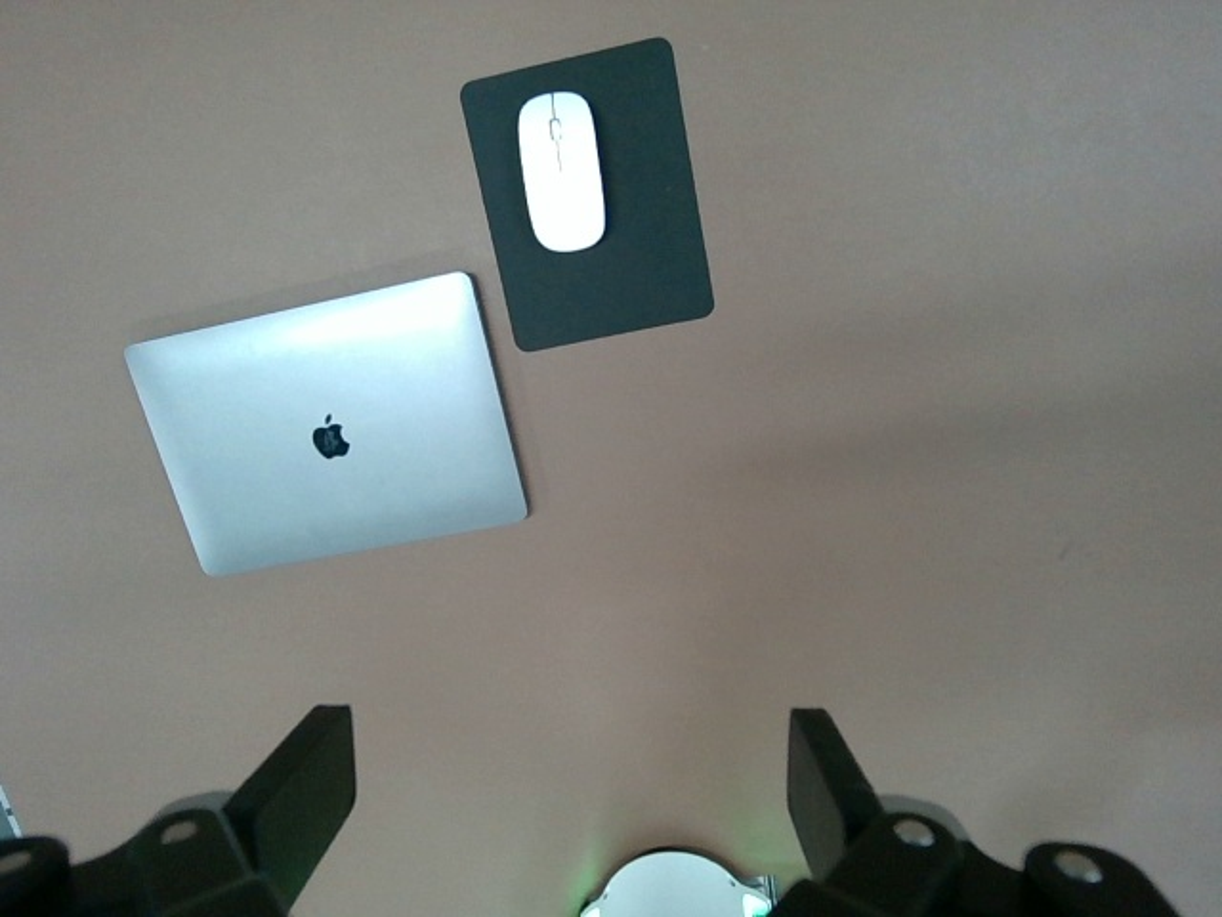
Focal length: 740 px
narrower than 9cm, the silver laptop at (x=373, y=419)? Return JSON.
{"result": false}
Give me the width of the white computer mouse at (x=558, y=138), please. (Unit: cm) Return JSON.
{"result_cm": 5.9}
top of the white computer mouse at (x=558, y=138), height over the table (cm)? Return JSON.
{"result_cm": 2.0}
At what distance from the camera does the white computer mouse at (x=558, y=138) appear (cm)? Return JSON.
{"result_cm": 54.9}
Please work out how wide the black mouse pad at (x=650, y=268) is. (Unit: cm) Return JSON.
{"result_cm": 16.0}
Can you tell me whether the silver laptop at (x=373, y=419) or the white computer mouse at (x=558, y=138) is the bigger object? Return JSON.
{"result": "silver laptop"}
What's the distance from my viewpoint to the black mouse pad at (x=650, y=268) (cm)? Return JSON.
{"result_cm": 58.9}
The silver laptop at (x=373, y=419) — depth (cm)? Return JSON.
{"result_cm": 62.1}
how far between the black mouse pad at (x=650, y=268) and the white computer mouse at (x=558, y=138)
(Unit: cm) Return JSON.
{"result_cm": 11.8}
